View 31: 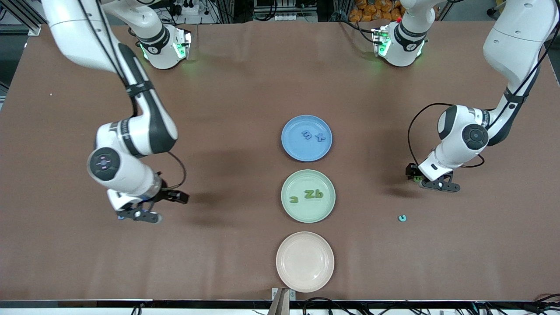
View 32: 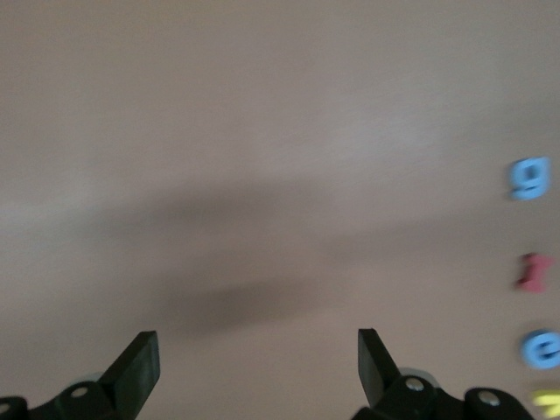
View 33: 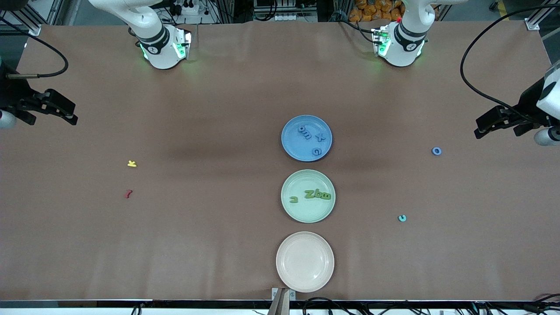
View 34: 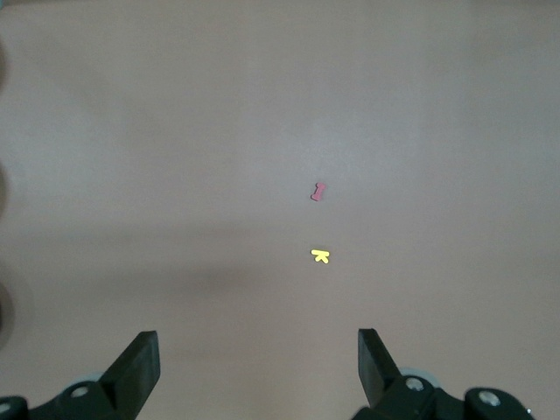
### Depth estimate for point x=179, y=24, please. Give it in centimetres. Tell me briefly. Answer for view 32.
Point x=179, y=24 appears at a camera distance of 27.0cm.

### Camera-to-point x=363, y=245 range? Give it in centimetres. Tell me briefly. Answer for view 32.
Point x=363, y=245 has a depth from the camera of 28.7cm.

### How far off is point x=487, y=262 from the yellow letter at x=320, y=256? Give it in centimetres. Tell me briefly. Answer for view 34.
distance from the yellow letter at x=320, y=256 to point x=487, y=262 is roughly 32.4cm

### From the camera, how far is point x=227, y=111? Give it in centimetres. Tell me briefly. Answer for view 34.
The camera is separated from point x=227, y=111 by 61.1cm.

